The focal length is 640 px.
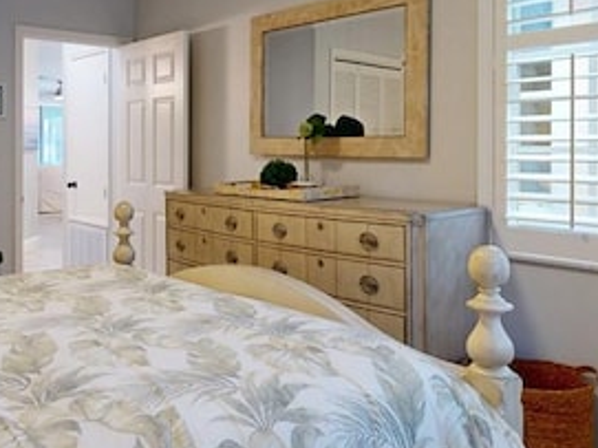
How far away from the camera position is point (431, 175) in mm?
3068

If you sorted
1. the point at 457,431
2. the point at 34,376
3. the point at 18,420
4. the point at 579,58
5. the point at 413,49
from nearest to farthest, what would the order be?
1. the point at 18,420
2. the point at 34,376
3. the point at 457,431
4. the point at 579,58
5. the point at 413,49

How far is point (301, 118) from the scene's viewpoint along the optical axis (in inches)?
141

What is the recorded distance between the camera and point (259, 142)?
3802mm

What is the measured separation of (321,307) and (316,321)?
0.27 meters

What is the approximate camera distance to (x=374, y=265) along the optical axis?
2647mm

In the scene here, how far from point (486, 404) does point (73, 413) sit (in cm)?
93

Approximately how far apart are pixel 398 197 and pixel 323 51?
877mm

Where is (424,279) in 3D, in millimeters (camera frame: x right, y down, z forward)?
(439, 190, 2572)

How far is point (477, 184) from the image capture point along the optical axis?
114 inches

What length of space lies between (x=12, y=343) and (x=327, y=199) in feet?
6.41

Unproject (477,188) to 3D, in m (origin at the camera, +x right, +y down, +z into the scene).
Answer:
(0.72, -0.17, 2.90)

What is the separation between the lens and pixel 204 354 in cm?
135

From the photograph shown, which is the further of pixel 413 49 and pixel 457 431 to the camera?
pixel 413 49

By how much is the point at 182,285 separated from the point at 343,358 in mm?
749

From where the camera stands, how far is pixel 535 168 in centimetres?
272

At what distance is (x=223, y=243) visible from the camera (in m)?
3.28

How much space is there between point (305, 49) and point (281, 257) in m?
1.23

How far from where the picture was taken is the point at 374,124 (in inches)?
127

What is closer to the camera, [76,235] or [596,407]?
[596,407]

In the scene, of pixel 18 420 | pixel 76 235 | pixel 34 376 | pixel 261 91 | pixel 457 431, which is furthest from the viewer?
pixel 76 235

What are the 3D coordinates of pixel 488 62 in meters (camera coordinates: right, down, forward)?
(0.76, -0.68, 2.80)
